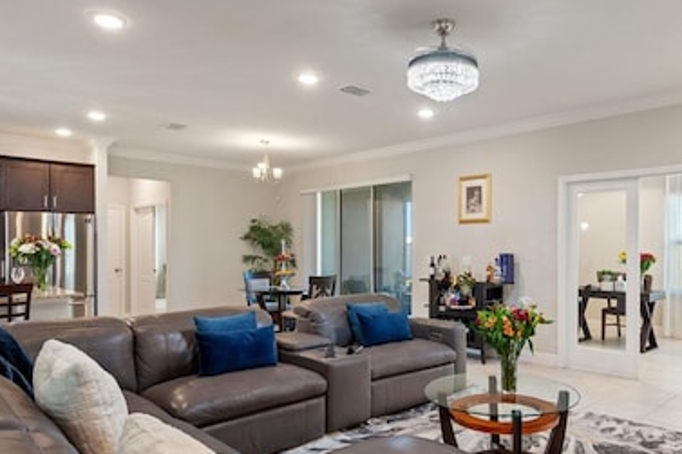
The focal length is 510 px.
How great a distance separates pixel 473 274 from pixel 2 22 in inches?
188

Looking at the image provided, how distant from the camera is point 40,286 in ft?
18.7

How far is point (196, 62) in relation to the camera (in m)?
4.18

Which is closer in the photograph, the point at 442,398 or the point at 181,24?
the point at 442,398

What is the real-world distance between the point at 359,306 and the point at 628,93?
3091 mm

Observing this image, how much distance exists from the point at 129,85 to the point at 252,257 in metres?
4.38

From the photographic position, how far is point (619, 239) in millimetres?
4858

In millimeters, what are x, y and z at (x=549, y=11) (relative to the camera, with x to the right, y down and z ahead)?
(1251, -1280, 2958)

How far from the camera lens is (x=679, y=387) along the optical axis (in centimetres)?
424

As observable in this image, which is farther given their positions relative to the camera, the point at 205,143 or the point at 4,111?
the point at 205,143

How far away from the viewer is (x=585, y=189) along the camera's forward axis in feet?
16.6

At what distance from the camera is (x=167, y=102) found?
17.6ft

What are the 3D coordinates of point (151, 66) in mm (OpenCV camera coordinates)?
(-1427, -1239, 4313)

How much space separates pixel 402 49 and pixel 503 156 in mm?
2592

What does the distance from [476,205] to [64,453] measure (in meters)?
5.31

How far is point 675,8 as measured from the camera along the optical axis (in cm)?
281

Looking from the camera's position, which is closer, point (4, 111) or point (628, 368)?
point (628, 368)

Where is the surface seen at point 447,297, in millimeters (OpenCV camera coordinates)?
(1274, 830, 5839)

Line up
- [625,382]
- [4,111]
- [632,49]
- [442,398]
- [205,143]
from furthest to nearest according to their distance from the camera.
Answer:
[205,143]
[4,111]
[625,382]
[632,49]
[442,398]

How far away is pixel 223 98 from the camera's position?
16.9 feet

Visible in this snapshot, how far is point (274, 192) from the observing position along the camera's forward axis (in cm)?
931

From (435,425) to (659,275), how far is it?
513 centimetres

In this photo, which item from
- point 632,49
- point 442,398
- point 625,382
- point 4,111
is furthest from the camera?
point 4,111
